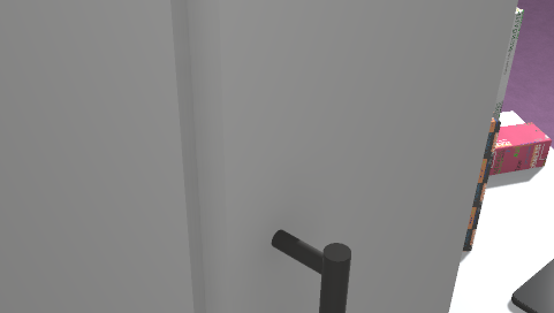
In this image, the depth of the point at (367, 249) is roughly 37 cm.
The z-distance from the camera to the point at (27, 305) is 43 cm.
As the crow flies, the point at (367, 249) to the point at (27, 305) is 21 cm.
Out of the point at (445, 245) and the point at (55, 189), closest to the camera is the point at (55, 189).
In camera coordinates, the point at (332, 151) has a depth of 30 cm.
A string stretched from the point at (281, 50) to the point at (332, 151) would measure 7 cm.
